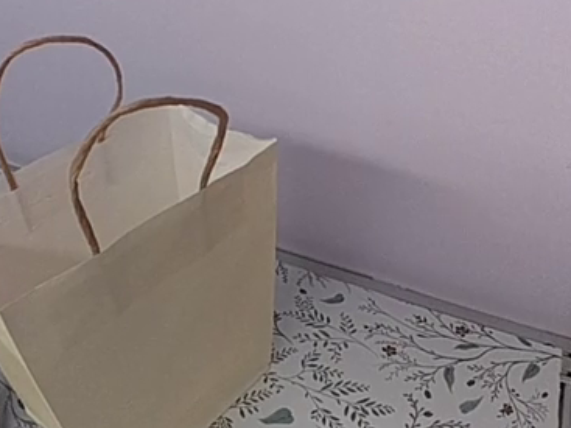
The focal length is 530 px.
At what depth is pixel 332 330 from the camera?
0.568 meters

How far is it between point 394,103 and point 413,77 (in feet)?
0.114

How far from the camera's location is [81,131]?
0.701m

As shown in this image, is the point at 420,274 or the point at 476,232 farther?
the point at 420,274

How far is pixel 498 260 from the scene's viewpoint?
0.560 m

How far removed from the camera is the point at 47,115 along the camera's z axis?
0.712m

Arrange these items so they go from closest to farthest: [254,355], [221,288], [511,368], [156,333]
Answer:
1. [156,333]
2. [221,288]
3. [254,355]
4. [511,368]

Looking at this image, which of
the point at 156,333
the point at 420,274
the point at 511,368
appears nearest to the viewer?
the point at 156,333

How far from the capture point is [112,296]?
0.283m

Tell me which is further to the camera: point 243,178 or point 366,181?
point 366,181

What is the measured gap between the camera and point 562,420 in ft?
1.597

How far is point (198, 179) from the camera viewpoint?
424 mm

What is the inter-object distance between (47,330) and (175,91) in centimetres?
40.4

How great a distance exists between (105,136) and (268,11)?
0.229 m

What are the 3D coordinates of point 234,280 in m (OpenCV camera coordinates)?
(-0.037, 0.049, 0.382)

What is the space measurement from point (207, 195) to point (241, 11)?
0.280 meters

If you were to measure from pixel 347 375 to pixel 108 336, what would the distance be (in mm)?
297

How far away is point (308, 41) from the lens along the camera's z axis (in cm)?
50.5

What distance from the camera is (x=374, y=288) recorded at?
24.37 inches

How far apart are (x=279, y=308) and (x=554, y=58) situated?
38.7 centimetres

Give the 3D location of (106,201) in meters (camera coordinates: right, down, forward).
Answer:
(-0.137, -0.010, 0.392)

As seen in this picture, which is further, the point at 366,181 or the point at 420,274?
the point at 420,274

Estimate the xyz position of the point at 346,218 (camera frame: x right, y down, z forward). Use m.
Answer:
(0.070, 0.005, 0.614)
